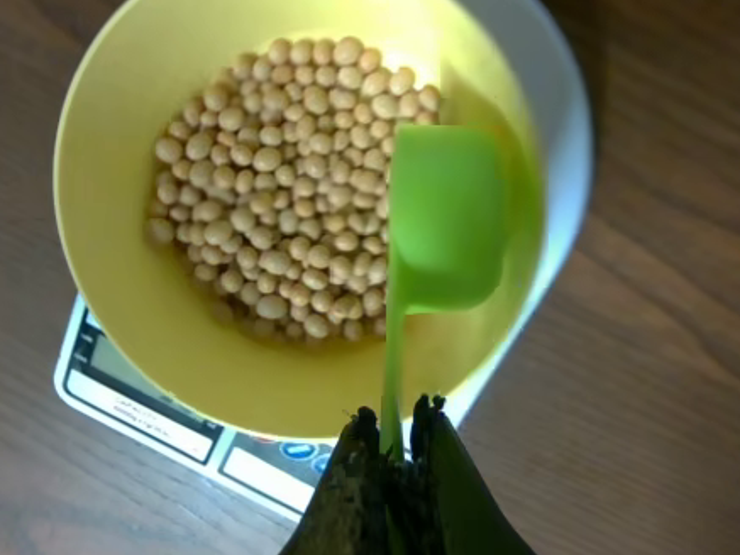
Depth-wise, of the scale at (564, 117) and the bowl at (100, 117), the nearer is the bowl.
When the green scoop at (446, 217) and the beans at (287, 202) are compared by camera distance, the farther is the beans.
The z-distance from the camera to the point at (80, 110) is 13.1 centimetres.
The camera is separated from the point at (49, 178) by 22.0 centimetres.
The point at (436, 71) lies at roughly 14.5 centimetres from the camera.
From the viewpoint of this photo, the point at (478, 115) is 13.9 centimetres away.
